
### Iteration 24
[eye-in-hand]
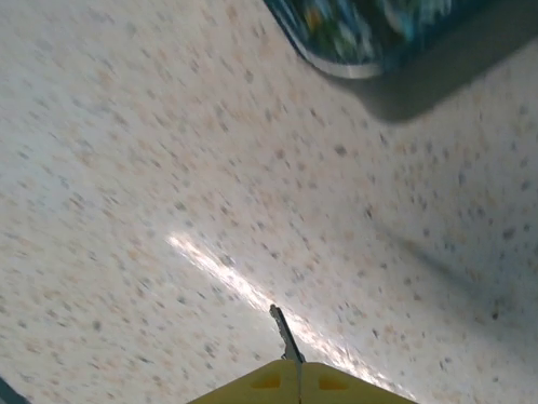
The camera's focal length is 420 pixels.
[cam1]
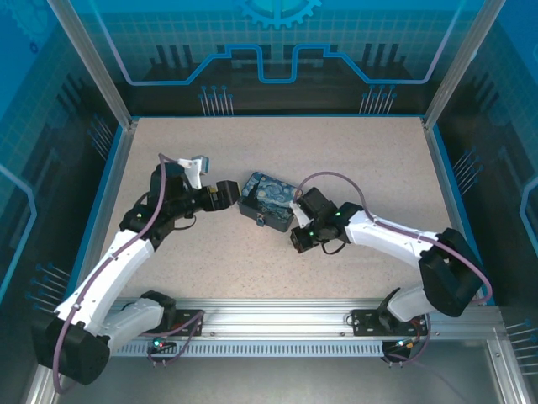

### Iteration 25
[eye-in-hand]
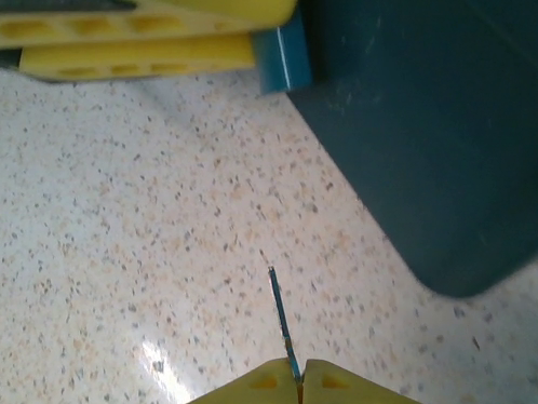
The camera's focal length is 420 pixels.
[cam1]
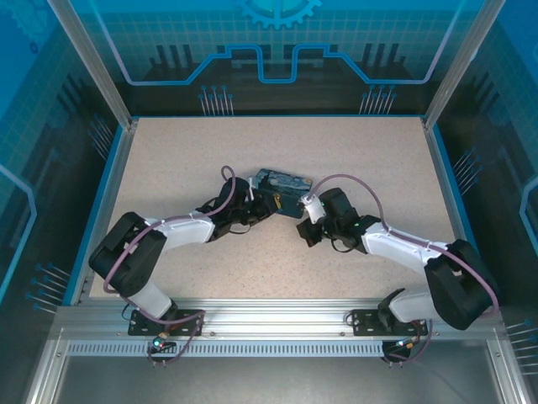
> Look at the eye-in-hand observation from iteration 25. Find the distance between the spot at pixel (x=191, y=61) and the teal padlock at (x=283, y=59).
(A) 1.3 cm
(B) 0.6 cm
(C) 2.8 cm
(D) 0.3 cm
C
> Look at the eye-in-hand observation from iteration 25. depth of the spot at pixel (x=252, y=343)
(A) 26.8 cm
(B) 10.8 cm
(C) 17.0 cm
C
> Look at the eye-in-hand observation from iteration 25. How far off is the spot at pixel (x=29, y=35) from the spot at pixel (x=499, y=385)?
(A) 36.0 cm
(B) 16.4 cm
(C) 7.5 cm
B
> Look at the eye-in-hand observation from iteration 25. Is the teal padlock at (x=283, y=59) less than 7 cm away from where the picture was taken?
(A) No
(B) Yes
A
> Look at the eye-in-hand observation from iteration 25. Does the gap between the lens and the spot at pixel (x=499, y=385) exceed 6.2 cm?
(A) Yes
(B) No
A
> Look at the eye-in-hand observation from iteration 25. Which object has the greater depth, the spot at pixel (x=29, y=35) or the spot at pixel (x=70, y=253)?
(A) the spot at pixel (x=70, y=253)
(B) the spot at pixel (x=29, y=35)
A
